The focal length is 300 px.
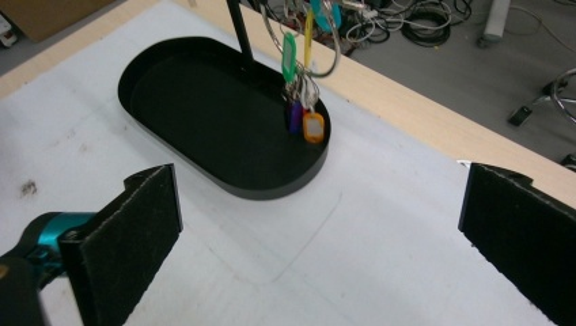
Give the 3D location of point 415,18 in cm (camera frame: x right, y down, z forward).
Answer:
(61.4, -69.6, 141.6)

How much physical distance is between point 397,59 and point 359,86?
1.04m

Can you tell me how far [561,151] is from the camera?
1.04 m

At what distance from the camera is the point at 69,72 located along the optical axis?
444 mm

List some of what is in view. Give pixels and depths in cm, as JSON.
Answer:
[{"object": "purple tag", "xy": [294, 117], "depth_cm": 33.6}, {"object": "orange tag", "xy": [313, 127], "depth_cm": 33.1}, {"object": "green tag", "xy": [290, 48], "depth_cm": 27.5}]

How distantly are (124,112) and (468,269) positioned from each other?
0.44 m

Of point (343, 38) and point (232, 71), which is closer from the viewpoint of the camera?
point (232, 71)

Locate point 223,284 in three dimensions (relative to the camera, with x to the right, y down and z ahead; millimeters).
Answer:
(-62, 117, 282)

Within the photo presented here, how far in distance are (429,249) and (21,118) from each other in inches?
21.31

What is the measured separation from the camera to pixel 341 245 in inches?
11.55

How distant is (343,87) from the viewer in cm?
41.5

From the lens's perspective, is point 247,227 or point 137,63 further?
point 137,63

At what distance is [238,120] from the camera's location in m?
0.37

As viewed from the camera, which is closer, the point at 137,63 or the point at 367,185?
the point at 367,185

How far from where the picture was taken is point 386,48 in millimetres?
1350

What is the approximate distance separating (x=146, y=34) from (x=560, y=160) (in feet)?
4.33

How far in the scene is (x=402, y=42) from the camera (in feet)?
4.46

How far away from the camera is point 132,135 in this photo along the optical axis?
376 millimetres
